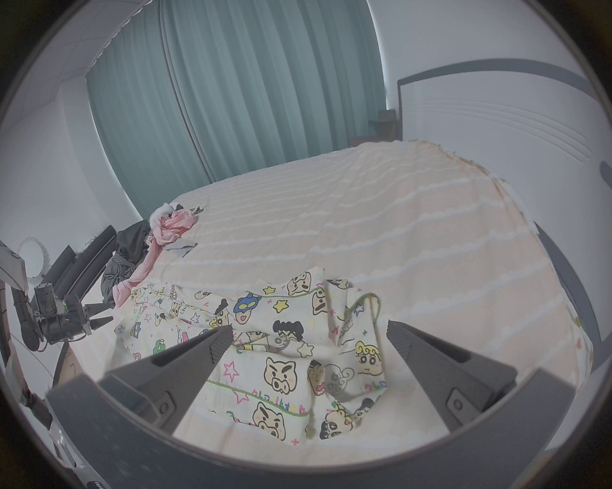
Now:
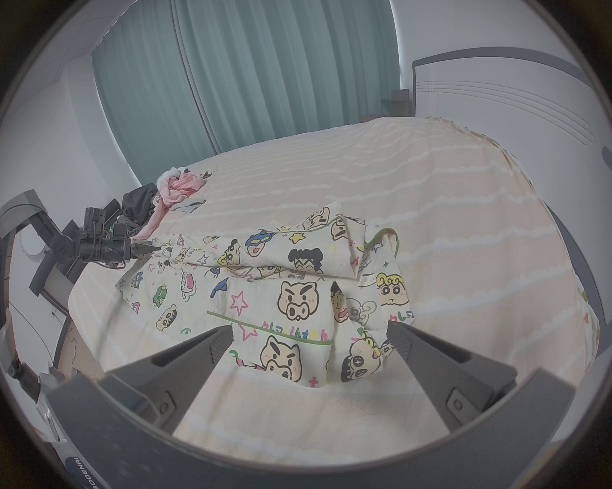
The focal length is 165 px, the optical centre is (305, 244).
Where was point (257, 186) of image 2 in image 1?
[246, 230]
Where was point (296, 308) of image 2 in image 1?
[279, 382]
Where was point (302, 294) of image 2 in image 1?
[283, 373]
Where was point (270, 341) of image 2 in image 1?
[259, 406]
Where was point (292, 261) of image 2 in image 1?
[276, 331]
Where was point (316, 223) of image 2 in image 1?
[299, 289]
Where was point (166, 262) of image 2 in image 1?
[162, 315]
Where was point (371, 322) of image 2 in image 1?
[349, 388]
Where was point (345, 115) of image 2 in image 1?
[333, 139]
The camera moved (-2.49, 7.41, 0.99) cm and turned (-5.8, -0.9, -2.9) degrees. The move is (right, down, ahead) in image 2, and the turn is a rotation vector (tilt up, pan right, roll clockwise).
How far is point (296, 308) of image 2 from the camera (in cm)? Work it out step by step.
Match in image 1: (279, 382)
Lens distortion: too large to triangulate
Estimated depth: about 15.3 cm
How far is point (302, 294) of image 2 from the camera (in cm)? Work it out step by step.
Match in image 1: (283, 373)
Lens distortion: too large to triangulate
Estimated depth: about 15.5 cm
